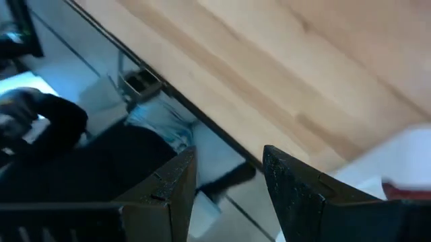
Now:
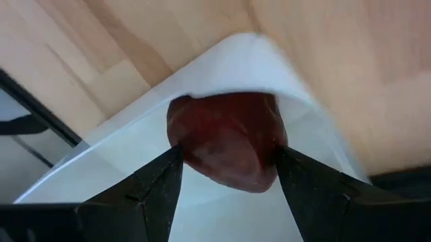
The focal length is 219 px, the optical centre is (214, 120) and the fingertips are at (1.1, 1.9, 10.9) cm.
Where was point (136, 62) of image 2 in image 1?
[335, 147]
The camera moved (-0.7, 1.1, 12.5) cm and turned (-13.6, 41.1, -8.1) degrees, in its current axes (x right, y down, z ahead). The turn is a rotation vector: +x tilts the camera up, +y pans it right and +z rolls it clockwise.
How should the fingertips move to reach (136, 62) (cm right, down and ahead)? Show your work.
Match in image 1: (335, 147)
Lens distortion: small
With the camera's turn undone = (335, 147) rotated by (13.6, -41.1, 8.1) degrees = (166, 97)
Parallax in y = 97 - 62 = 35 px
Pixels from centre = 97 - 120 = -23 px
Depth = (focal length × move down - pixels from centre × move ahead) / parallax = (219 × 1.1 - (-23) × 12.5) / 35 = (240.9 - (-287.5)) / 35 = 528.4 / 35 = 15.1 cm
Right of the camera = (x - centre x) × depth / focal length = (136 - 214) × 15.1 / 219 = -5.4 cm
Down from the camera = (y - centre y) × depth / focal length = (62 - 120) × 15.1 / 219 = -4.0 cm
Offset = (right, down, depth) - fingertips = (-5.4, -4.0, 15.1) - (1.1, 1.9, 10.9) = (-6.5, -5.9, 4.2) cm
If I closed now, would that point be between the fingertips? no
